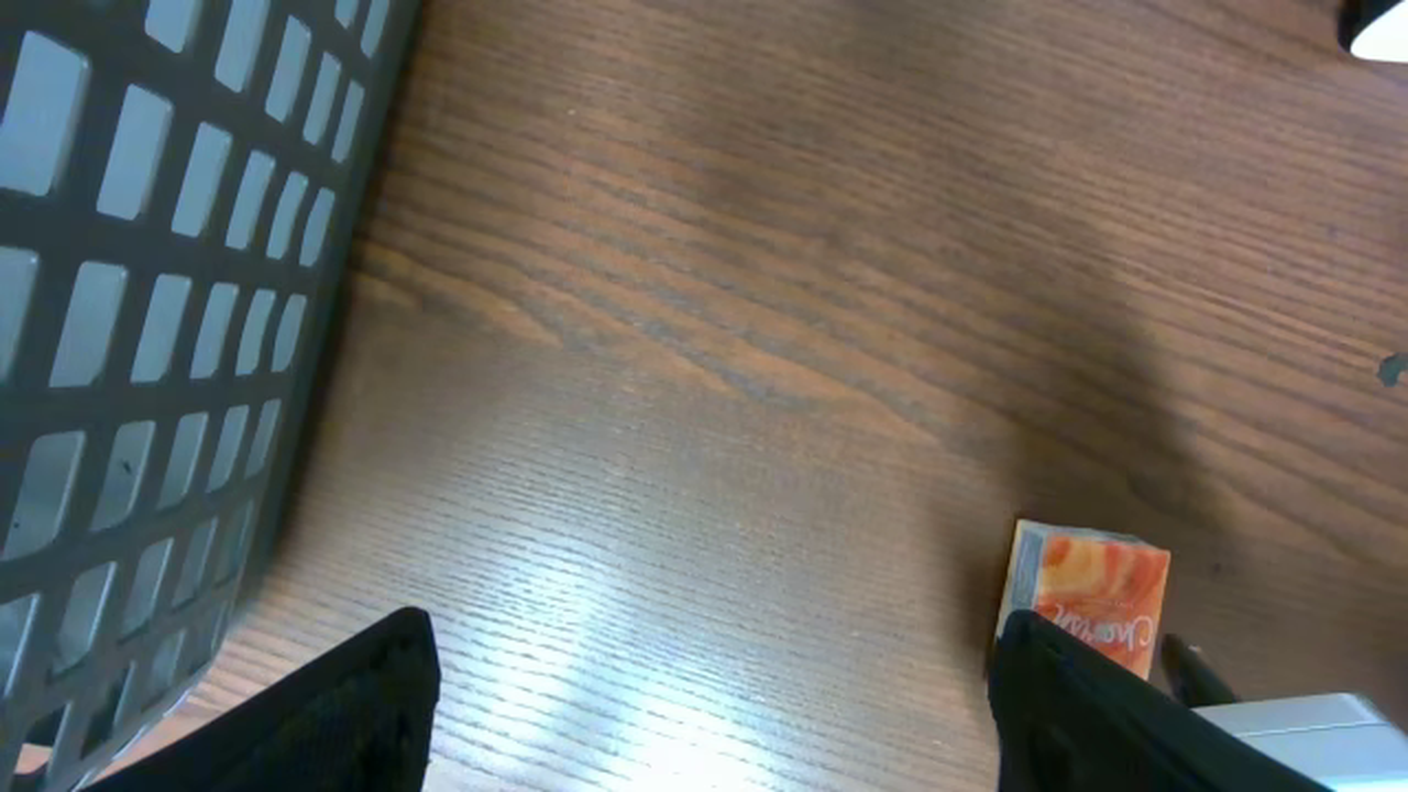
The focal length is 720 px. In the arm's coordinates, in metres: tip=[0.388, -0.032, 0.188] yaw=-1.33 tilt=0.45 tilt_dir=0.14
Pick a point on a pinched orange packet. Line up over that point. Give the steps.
Pinched orange packet: at (1087, 575)
Where the gripper would land: (683, 475)
Error right in the image ≈ 0.152 m
Error up in the image ≈ -0.034 m
Image right, in the arm's axes = (cos(yaw), sin(yaw)) = (cos(-1.33), sin(-1.33)) = (0.238, -0.971)
Image up, in the arm's axes = (-sin(yaw), cos(yaw)) = (0.971, 0.238)
Move = error right × image right + error up × image up = 0.152 × (0.238, -0.971) + (-0.034) × (0.971, 0.238) = (0.003, -0.156) m
Target = tip + move = (0.388, -0.032) + (0.003, -0.156) = (0.391, -0.188) m
Distance to move = √(0.003² + (-0.156)²) = 0.156 m
Lined up before the move (within 0.02 m)? 0.156 ≥ 0.02, so no
